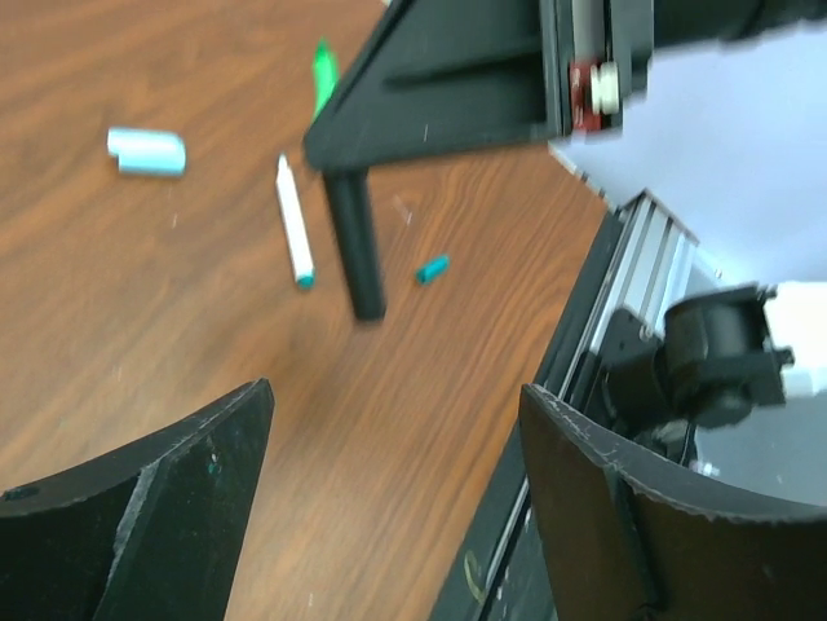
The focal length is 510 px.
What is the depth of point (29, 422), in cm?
25.4
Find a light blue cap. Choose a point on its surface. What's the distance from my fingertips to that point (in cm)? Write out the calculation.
Where the fingertips would meet: at (393, 398), depth ≈ 14.8 cm
Light blue cap: at (145, 152), depth ≈ 32.6 cm
Ahead = object depth − fingertip depth = 32.6 − 14.8 = 17.8 cm
Right of the fingertips ≈ -17.2 cm
Down from the fingertips ≈ -13.1 cm
Total distance = √(ahead² + right² + down²) = √(17.8² + (-17.2)² + (-13.1)²) = 28.0 cm
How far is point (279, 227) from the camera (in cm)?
36.8
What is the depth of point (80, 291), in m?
0.289
